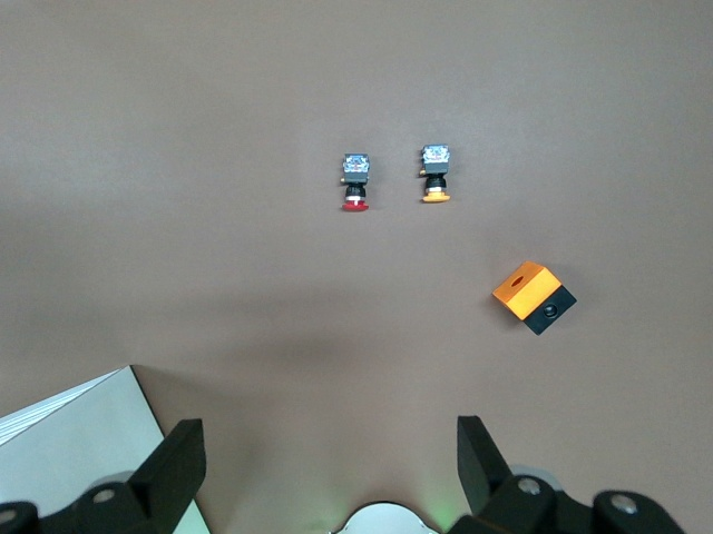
Query: which one is more distant the surface at <177, 508> or the surface at <381, 401>
Result: the surface at <381, 401>
Query: Estimate the distance between the camera and the surface at <186, 409>.
Result: around 69.9cm
Query: Tell me the distance from the viewpoint to the surface at <664, 115>.
Result: around 60.5cm
Query: Estimate the camera's range to the surface at <539, 399>.
Result: around 67.4cm
Query: Can you tell if the surface at <574, 273> is more than 40cm away from the camera? Write 1 for yes and 0 for no.
Result: 1
Query: Distance from camera to the surface at <437, 142>: does it exceed 120cm? Write 1 for yes and 0 for no.
Result: 0
Query: The surface at <437, 142> to the surface at <539, 399>, how far?
Result: around 42.8cm
